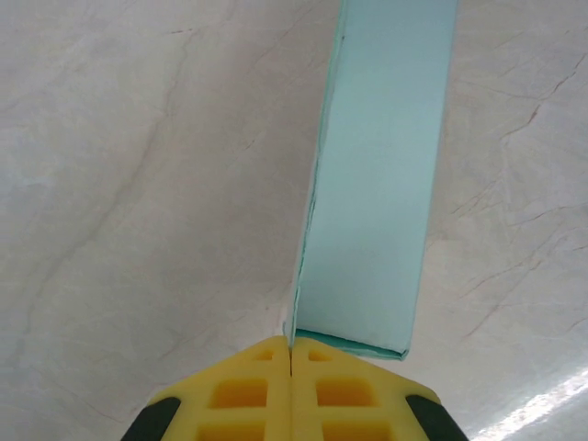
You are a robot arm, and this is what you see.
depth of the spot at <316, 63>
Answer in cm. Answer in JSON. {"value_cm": 24.7}
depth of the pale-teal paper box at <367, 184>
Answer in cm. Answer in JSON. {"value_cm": 12.1}
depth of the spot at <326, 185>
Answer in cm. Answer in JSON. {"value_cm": 12.1}
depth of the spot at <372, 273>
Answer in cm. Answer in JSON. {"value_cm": 11.7}
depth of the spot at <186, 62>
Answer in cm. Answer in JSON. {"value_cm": 27.1}
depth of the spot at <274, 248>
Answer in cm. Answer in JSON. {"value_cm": 23.4}
